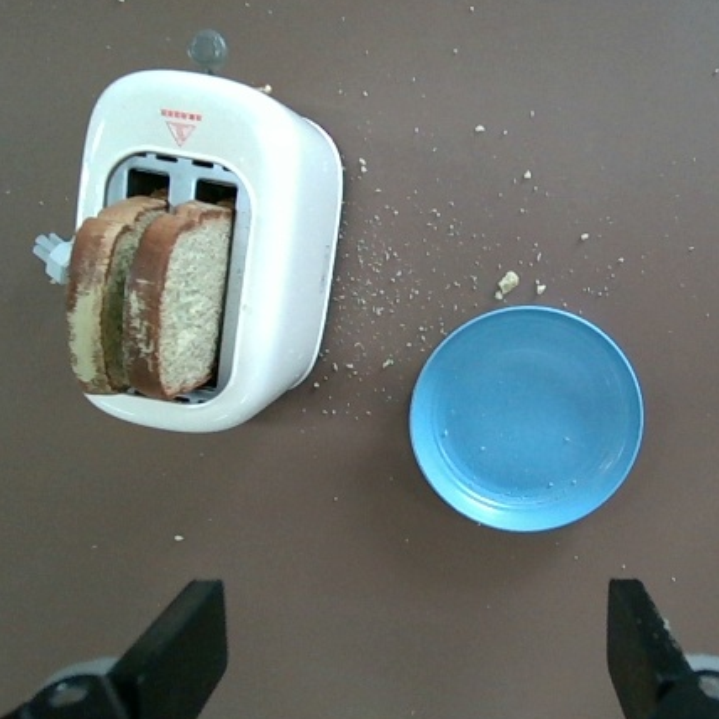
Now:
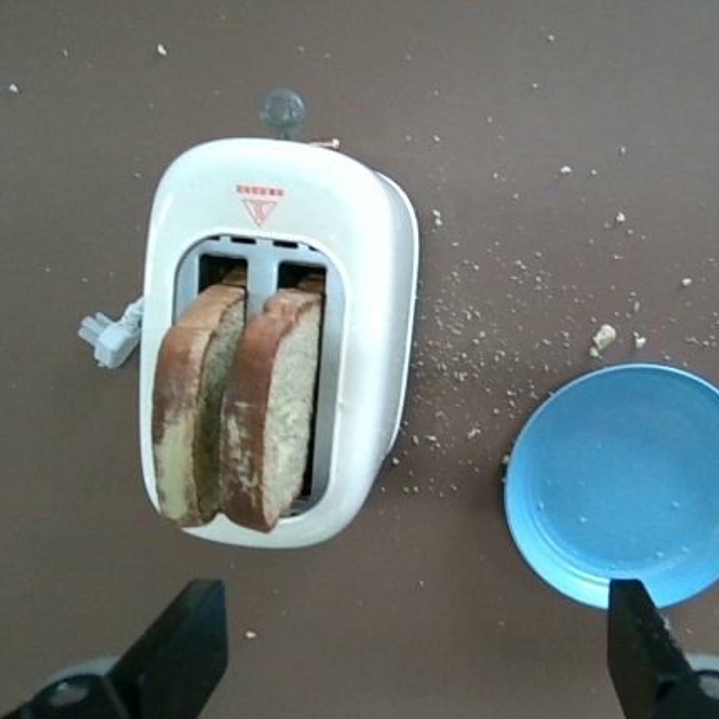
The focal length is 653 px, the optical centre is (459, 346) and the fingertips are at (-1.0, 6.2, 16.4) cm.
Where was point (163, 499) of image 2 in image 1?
[75, 362]
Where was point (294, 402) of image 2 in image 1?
[199, 295]
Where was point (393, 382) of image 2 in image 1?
[304, 301]
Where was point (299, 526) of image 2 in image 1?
[204, 412]
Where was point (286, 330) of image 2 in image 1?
[187, 226]
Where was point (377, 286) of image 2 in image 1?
[281, 205]
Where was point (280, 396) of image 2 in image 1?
[181, 283]
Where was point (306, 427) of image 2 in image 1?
[213, 323]
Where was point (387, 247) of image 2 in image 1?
[293, 173]
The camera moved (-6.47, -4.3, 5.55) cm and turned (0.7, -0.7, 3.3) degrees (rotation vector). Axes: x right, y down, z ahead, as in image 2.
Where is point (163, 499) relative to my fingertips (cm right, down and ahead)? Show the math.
Match in image 1: (75, 362)
Lens distortion: small
Corrected for the turn = (75, 362) rotated by (-0.7, 0.7, -3.3) degrees = (87, 392)
Shift in y = 392 - 499 = -107 px
Pixels from centre = 392 - 346 = 46 px
Depth = (focal length * move down - pixels from centre * move ahead) / shift = (653 * (-4.3) - 46 * 5.55) / (-107) = (-2807.9 - 255.3) / (-107) = -3063.2 / (-107) = 28.6 cm
Right of the camera = (x - centre x) * depth / focal length = (163 - 459) * 28.6 / 653 = -13.0 cm
Down from the camera = (y - centre y) * depth / focal length = (499 - 346) * 28.6 / 653 = 6.7 cm
From the fingertips = (right, down, depth) - fingertips = (-13.0, 6.7, 28.6) - (-1.0, 6.2, 16.4) = (-12.0, 0.5, 12.2) cm
Would closing now pinch that exact spot? no
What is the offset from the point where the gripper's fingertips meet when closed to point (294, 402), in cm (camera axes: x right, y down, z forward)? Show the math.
Match in image 1: (199, 295)
Lens distortion: small
Corrected for the turn = (199, 295) rotated by (-0.7, 0.7, -3.3) degrees = (206, 318)
Shift in x = 206 - 294 = -88 px
Pixels from centre = 206 - 459 = -253 px
Depth = (focal length * move right - pixels from centre * move ahead) / shift = (653 * (-6.47) - (-253) * 5.55) / (-88) = (-4224.91 - (-1404.15)) / (-88) = -2820.76 / (-88) = 32.1 cm
Right of the camera = (x - centre x) * depth / focal length = (294 - 459) * 32.1 / 653 = -8.1 cm
Down from the camera = (y - centre y) * depth / focal length = (402 - 346) * 32.1 / 653 = 2.8 cm
From the fingertips = (right, down, depth) - fingertips = (-8.1, 2.8, 32.1) - (-1.0, 6.2, 16.4) = (-7.1, -3.4, 15.7) cm
Would closing now pinch that exact spot? no
